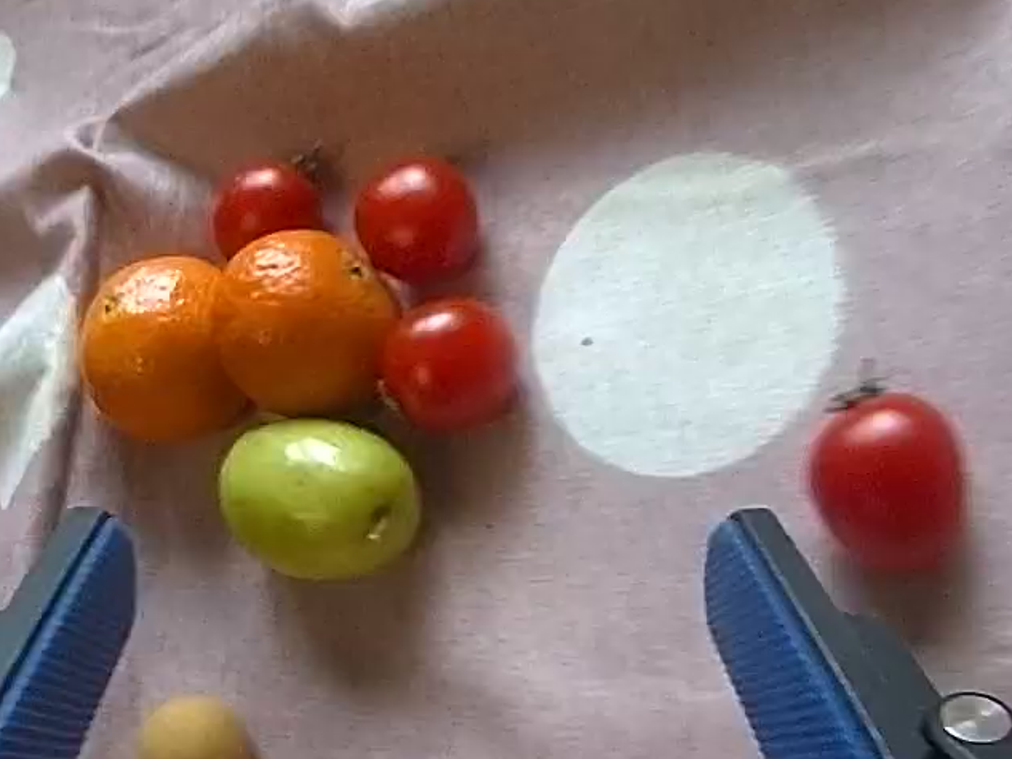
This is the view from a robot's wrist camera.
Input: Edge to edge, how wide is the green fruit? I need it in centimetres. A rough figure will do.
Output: 4 cm.
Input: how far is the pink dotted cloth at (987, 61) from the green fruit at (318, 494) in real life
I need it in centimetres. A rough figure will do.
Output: 16 cm.
